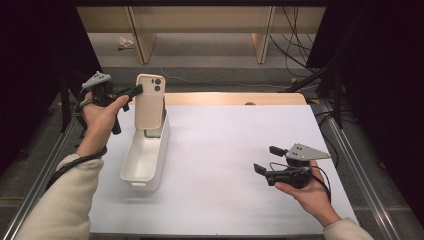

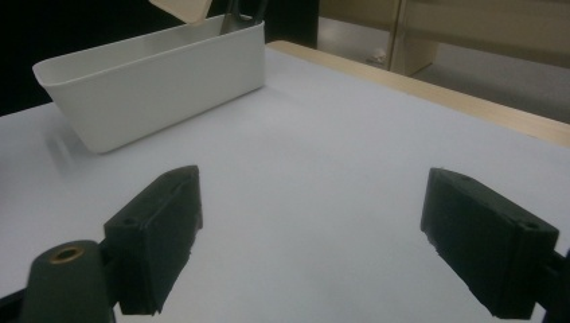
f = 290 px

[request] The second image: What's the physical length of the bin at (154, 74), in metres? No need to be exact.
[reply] 0.26 m
